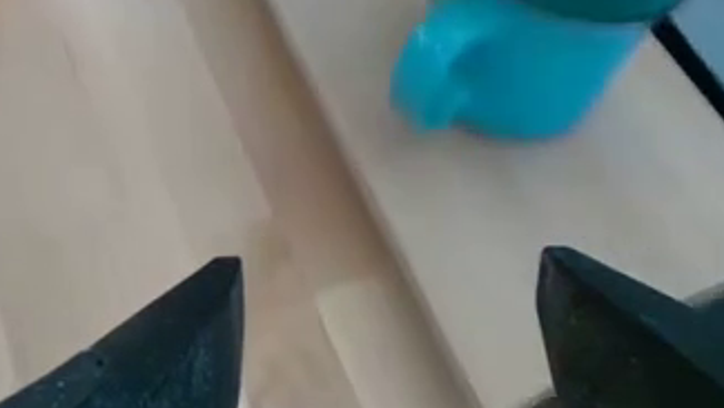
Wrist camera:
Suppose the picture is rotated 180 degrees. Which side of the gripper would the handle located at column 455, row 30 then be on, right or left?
left
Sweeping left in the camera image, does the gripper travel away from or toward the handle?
away from
